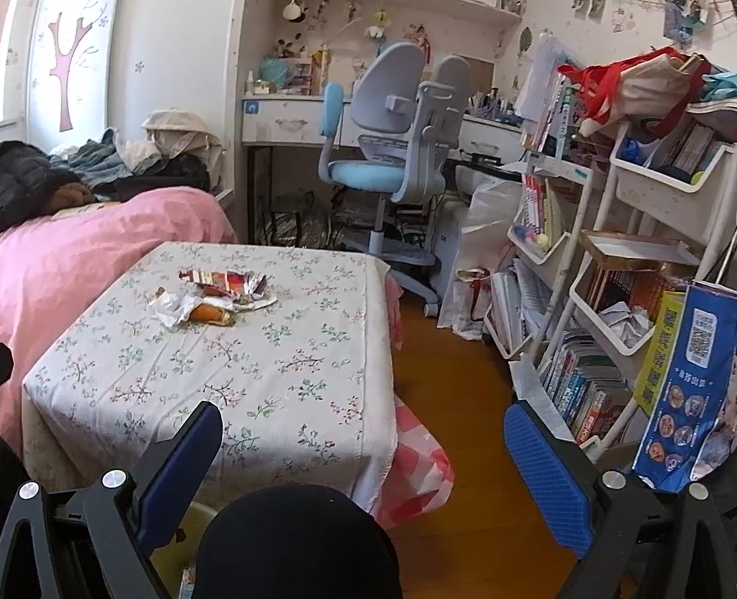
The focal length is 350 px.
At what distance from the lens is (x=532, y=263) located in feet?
3.184

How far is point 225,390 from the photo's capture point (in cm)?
37.7

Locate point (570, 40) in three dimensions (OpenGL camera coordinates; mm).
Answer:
(794, 1012, -922)

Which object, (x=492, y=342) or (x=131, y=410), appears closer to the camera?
(x=131, y=410)

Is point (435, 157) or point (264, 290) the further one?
point (435, 157)

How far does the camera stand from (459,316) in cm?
128.2

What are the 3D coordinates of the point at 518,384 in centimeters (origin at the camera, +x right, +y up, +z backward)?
(36.1, -20.1, -77.6)

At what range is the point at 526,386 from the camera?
30.79 inches

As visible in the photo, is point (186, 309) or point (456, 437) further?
point (456, 437)

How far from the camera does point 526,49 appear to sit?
49.65 inches

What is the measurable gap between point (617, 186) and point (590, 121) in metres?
0.158

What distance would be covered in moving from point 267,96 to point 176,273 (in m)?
1.007

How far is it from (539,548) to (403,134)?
47.95 inches

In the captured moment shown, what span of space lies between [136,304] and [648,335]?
0.884 meters

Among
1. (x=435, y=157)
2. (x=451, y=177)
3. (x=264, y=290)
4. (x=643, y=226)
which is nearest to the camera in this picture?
(x=264, y=290)

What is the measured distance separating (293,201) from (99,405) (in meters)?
1.702

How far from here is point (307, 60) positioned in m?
1.485

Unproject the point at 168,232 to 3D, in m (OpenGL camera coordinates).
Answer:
(-0.496, 0.168, -0.766)

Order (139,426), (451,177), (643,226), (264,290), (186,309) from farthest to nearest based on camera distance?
1. (451,177)
2. (643,226)
3. (264,290)
4. (186,309)
5. (139,426)

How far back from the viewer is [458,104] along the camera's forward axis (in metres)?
0.939

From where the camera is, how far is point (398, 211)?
1.852 metres

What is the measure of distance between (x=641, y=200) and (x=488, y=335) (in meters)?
0.810

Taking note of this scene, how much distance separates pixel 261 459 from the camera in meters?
0.321
